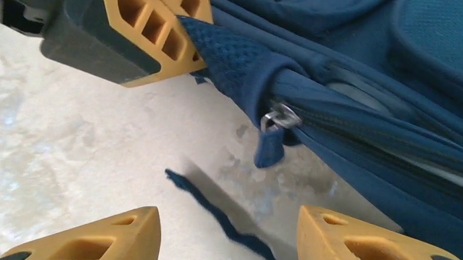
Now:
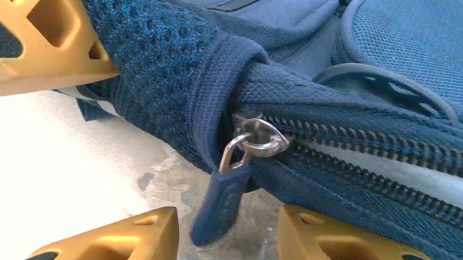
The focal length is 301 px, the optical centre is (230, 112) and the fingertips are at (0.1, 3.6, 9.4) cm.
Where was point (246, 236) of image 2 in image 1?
[319, 177]
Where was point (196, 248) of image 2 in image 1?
[278, 181]
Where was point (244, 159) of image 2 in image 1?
[275, 126]
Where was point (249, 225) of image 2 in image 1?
[322, 169]
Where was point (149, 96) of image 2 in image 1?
[223, 85]
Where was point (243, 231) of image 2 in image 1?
[317, 173]
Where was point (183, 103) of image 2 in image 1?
[239, 94]
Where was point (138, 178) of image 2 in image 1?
[236, 128]
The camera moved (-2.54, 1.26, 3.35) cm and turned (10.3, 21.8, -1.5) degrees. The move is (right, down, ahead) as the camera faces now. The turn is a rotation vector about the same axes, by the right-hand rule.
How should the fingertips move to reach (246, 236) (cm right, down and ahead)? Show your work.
Same point in image 1: (319, 177)
Lens distortion: small
Without the rotation = (319, 177) rotated by (-10.3, -21.8, 1.5) degrees = (201, 234)
Parallax in x = 201 - 246 = -45 px
Pixels from centre = 201 - 230 = -29 px
Depth = (focal length · move right - pixels from centre · move ahead) / parallax = (301 · (-2.54) - (-29) · 3.35) / (-45) = (-764.54 - (-97.15)) / (-45) = -667.39 / (-45) = 14.8 cm
Right of the camera = (x - centre x) · depth / focal length = (246 - 230) · 14.8 / 301 = 0.8 cm
Down from the camera = (y - centre y) · depth / focal length = (236 - 112) · 14.8 / 301 = 6.1 cm
From the fingertips = (right, down, depth) - fingertips = (0.8, 6.1, 14.8) - (0.1, 3.6, 9.4) = (0.7, 2.5, 5.4) cm
Between the fingers? no
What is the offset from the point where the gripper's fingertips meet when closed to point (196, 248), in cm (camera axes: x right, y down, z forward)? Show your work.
Same point in image 1: (278, 181)
Lens distortion: small
Without the rotation = (278, 181) rotated by (-10.3, -21.8, 1.5) degrees = (158, 243)
Parallax in x = 158 - 196 = -38 px
Pixels from centre = 158 - 230 = -72 px
Depth = (focal length · move right - pixels from centre · move ahead) / parallax = (301 · (-2.54) - (-72) · 3.35) / (-38) = (-764.54 - (-241.2)) / (-38) = -523.34 / (-38) = 13.8 cm
Right of the camera = (x - centre x) · depth / focal length = (196 - 230) · 13.8 / 301 = -1.6 cm
Down from the camera = (y - centre y) · depth / focal length = (248 - 112) · 13.8 / 301 = 6.2 cm
From the fingertips = (right, down, depth) - fingertips = (-1.6, 6.2, 13.8) - (0.1, 3.6, 9.4) = (-1.7, 2.6, 4.4) cm
Between the fingers? no
